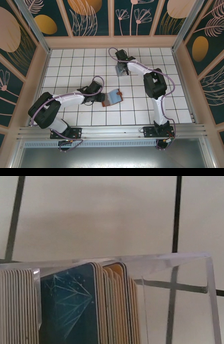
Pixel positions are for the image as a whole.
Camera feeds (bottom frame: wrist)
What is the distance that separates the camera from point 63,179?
0.544 feet

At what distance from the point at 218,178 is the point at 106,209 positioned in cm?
8.5

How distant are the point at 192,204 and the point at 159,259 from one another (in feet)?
0.15

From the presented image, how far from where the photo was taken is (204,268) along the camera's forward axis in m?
0.17

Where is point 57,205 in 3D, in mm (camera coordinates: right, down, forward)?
(-33, -32, 161)

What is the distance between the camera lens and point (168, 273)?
0.17 m

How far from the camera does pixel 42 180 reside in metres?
0.16

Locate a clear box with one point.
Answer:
(188, 316)

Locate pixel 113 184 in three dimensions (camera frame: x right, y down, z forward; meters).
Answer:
(0.001, -0.047, 0.172)

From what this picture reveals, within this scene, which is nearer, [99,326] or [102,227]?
[99,326]

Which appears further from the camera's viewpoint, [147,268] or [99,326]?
[147,268]

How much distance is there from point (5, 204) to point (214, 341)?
15.2 cm

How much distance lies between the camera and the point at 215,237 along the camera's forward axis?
0.18m

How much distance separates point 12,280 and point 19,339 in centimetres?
2.0

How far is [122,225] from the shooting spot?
0.549 ft

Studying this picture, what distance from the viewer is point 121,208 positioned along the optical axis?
170 mm

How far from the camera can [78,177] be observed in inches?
6.62
